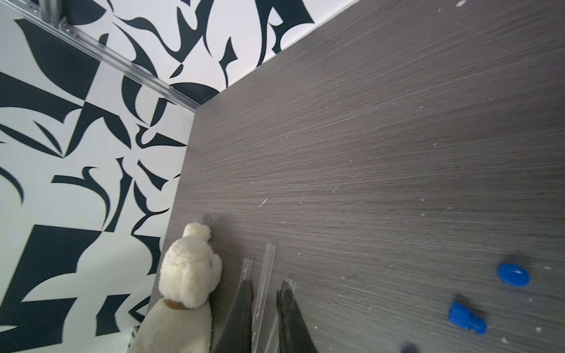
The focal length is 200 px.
camera range to the point at x=243, y=155 = 477 mm
the point at x=331, y=23/the point at x=410, y=201 closer to camera = the point at x=410, y=201
the point at x=279, y=103 camera depth = 436 mm
nearest pick (the point at x=138, y=158, the point at x=371, y=304) = the point at x=371, y=304
depth at the point at x=425, y=41 = 253 mm
